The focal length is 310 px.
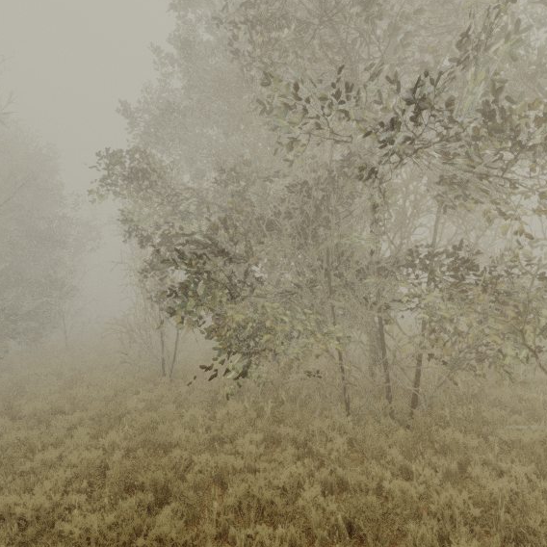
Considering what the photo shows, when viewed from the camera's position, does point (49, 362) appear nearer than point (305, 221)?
No

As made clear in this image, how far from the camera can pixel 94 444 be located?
24.3ft

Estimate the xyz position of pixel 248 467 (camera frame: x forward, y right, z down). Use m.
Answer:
(5.82, -0.46, 3.64)

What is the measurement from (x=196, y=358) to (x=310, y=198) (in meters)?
10.5

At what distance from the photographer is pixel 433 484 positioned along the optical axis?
188 inches

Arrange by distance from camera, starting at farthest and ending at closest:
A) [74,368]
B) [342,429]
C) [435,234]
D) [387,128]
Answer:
[74,368] → [435,234] → [342,429] → [387,128]

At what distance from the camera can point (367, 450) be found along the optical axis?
5.87m

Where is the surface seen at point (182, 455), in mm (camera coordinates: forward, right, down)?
(6254, -1838, 3661)

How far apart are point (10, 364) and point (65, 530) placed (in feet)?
61.9

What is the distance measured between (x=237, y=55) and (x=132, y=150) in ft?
14.6

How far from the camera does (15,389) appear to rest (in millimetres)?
12670

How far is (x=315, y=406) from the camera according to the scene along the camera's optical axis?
7.95 meters

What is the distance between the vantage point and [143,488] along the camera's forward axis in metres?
5.71

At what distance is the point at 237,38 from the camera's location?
6161mm

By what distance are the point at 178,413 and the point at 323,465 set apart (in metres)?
4.76

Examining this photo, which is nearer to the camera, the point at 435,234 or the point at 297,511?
the point at 297,511

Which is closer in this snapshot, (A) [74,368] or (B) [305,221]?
(B) [305,221]

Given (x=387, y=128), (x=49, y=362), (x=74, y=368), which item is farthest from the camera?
(x=49, y=362)

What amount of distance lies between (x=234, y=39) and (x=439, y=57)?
13.9ft

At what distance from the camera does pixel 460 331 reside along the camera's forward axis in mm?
6426

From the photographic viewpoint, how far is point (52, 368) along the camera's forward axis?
1529 cm

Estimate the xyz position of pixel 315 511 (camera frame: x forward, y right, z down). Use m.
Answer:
(4.45, 0.60, 3.42)

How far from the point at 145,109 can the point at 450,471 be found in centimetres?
1488
